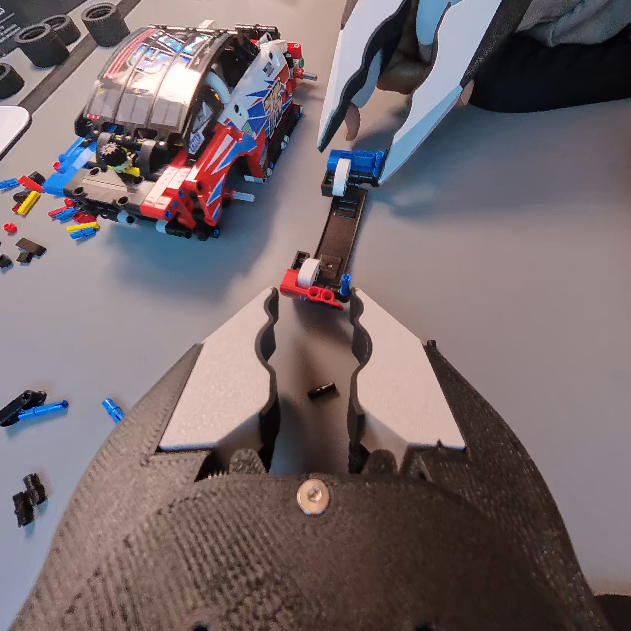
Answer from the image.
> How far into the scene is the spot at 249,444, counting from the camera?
About 69 millimeters.
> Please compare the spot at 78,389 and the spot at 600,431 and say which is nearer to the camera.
The spot at 600,431.
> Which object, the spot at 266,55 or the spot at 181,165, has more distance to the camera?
The spot at 266,55.
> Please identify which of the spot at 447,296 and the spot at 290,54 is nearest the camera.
The spot at 447,296.
